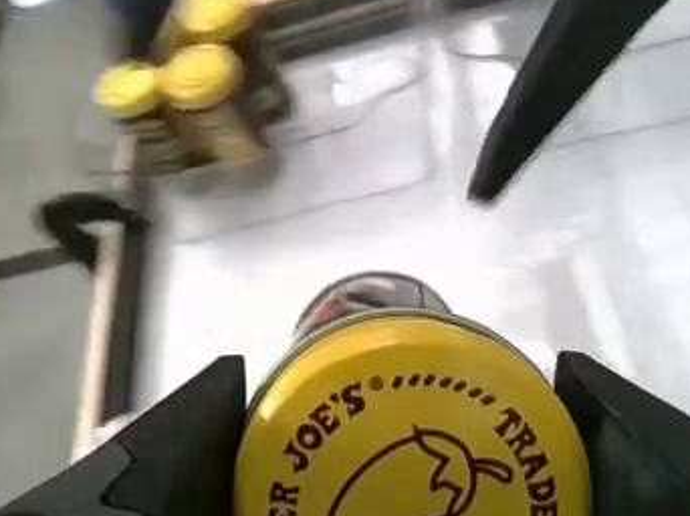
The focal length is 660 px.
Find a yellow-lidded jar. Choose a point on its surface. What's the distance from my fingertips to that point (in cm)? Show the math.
Where the fingertips would meet: at (395, 391), depth ≈ 11.0 cm
Yellow-lidded jar: at (198, 79), depth ≈ 44.4 cm
Forward = object depth - fingertip depth = 44.4 - 11.0 = 33.4 cm
Right of the fingertips ≈ -10.3 cm
Down from the fingertips ≈ -15.4 cm
Total distance = sqrt(forward^2 + right^2 + down^2) = sqrt(33.4^2 + (-10.3)^2 + (-15.4)^2) = 38.2 cm
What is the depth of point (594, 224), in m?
0.427
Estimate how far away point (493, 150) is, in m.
0.115
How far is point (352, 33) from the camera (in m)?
0.582
